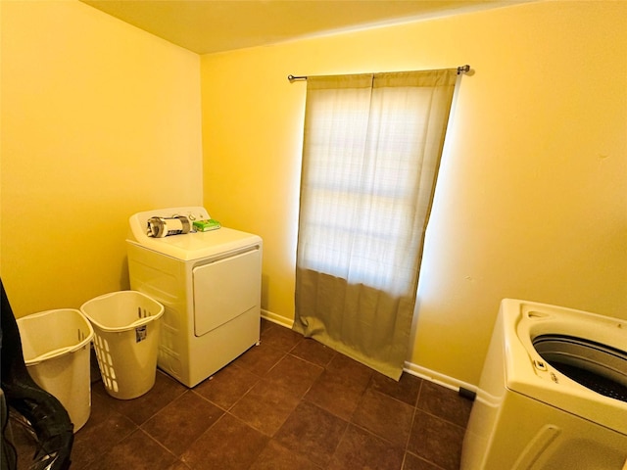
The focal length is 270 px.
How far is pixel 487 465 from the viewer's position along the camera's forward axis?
2.82ft

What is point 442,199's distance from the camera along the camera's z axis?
1.71m

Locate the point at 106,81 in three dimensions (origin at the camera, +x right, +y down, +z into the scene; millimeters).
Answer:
(-1401, -1037, 1829)

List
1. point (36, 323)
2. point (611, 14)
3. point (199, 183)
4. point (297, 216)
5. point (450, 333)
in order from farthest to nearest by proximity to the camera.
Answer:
1. point (199, 183)
2. point (297, 216)
3. point (450, 333)
4. point (36, 323)
5. point (611, 14)

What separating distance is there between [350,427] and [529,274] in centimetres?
135

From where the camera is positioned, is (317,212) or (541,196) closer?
(541,196)

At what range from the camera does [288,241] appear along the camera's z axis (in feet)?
7.63

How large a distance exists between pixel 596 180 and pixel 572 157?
0.16 metres

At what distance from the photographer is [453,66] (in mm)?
1554

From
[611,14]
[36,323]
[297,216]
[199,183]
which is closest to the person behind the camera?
[611,14]

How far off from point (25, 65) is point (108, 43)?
0.50 meters

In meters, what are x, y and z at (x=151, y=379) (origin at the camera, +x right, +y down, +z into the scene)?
(-1.00, 0.89, 1.66)

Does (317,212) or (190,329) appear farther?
(317,212)

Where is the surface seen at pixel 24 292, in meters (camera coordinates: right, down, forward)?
(-1.78, 0.35, 1.66)

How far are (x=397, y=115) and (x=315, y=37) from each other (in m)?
0.85

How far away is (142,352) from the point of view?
1540 millimetres

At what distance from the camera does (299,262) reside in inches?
87.0

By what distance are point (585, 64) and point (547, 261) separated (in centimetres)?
99

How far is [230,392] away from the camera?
171cm

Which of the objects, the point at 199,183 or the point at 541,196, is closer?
the point at 541,196

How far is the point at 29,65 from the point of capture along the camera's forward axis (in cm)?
151

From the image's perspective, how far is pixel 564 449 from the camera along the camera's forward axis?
748 millimetres

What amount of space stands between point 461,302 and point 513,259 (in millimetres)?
397
